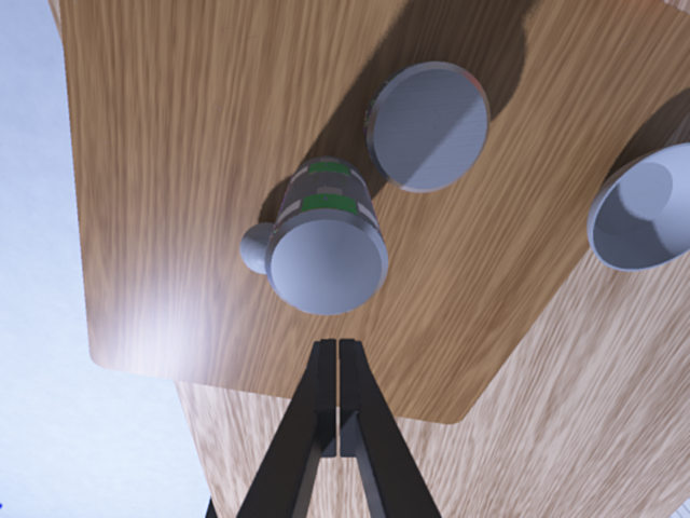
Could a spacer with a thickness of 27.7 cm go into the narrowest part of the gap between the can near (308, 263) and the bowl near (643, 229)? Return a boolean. False
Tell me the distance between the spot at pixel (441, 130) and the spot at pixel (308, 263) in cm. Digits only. 13.4
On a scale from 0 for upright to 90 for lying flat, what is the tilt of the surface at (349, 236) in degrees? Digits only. 90
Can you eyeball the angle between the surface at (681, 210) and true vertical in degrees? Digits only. 39
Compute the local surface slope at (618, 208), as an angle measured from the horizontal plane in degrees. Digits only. 0
